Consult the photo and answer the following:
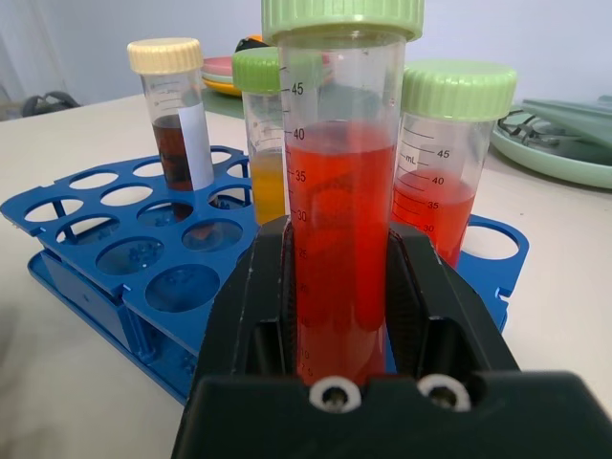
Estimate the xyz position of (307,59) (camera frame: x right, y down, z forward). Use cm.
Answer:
(0.1, -3.3, 7.3)

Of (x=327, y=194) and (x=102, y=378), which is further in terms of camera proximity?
(x=102, y=378)

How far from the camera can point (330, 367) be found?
0.098 meters

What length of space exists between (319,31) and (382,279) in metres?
0.057

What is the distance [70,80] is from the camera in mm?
1112

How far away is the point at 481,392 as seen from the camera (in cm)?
5.5

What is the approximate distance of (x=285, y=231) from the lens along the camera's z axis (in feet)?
0.302

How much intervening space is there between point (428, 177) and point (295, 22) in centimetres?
6.7

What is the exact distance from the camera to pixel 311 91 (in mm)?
76

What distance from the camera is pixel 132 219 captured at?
0.602ft

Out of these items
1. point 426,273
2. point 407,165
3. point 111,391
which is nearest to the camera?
point 426,273

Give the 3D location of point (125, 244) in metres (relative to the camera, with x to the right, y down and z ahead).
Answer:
(-0.081, 0.007, 0.170)

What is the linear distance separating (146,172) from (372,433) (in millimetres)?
250

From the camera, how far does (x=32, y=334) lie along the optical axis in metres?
0.181

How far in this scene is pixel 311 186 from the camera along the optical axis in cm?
8.3

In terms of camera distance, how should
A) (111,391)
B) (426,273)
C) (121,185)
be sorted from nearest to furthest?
(426,273) < (111,391) < (121,185)

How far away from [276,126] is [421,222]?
67 millimetres

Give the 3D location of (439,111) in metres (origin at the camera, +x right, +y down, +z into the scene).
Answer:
(0.036, -0.032, 0.101)

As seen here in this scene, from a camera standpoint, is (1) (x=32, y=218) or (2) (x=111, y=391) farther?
(1) (x=32, y=218)

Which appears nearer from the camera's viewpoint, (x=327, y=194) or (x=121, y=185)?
(x=327, y=194)

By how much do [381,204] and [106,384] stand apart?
0.468 ft

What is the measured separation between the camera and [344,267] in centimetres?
8.7

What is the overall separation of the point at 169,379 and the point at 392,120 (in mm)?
136
